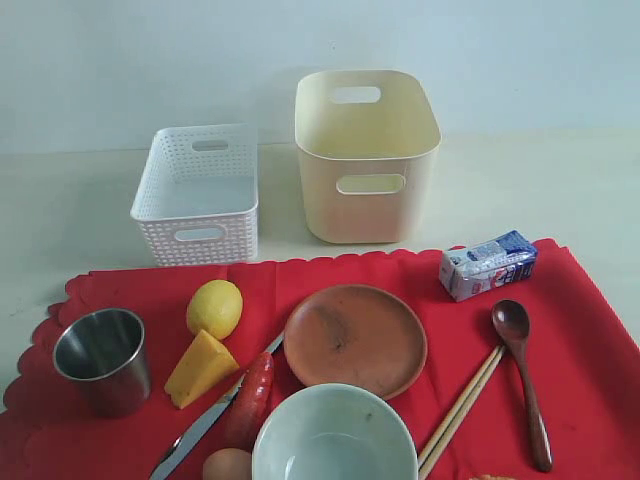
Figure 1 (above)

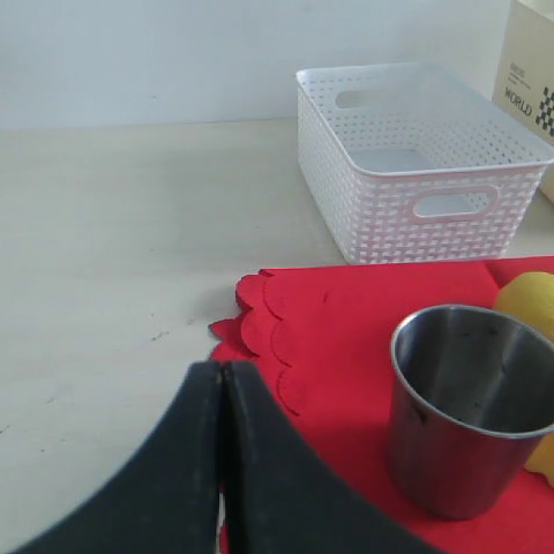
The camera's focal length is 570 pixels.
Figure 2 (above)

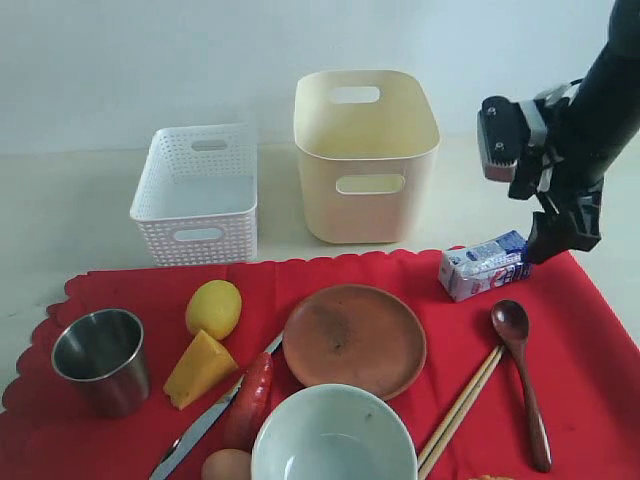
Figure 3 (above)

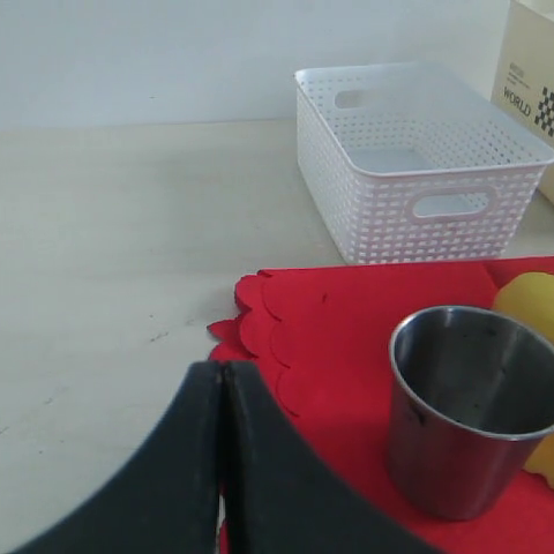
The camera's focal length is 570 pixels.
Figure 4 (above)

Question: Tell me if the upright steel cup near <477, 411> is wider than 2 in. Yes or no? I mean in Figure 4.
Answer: Yes.

